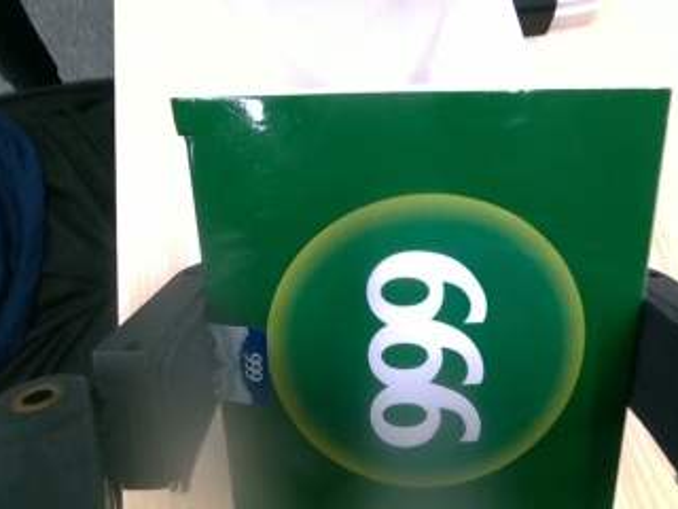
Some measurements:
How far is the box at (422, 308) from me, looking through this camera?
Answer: 7.5cm
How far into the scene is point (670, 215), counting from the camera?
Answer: 34.2cm
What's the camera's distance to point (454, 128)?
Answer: 6.7cm
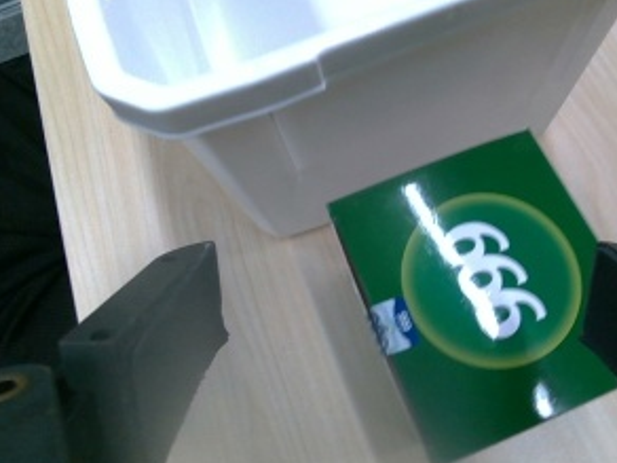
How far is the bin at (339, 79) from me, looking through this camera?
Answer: 12.2cm
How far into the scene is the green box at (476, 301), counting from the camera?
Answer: 13.2cm
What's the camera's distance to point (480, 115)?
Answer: 17.4cm
